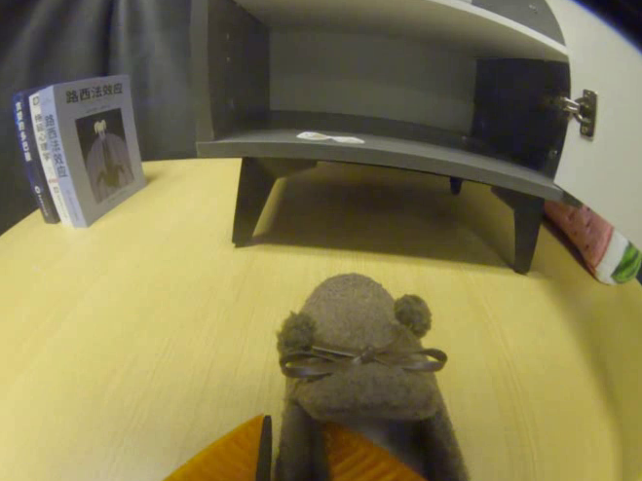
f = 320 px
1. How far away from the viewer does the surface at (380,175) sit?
592 mm
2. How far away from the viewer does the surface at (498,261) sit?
356 mm
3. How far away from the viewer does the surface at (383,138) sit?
308 mm
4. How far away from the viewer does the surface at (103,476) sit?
100 mm
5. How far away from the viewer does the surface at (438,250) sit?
360 mm
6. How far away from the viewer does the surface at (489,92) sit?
407 mm
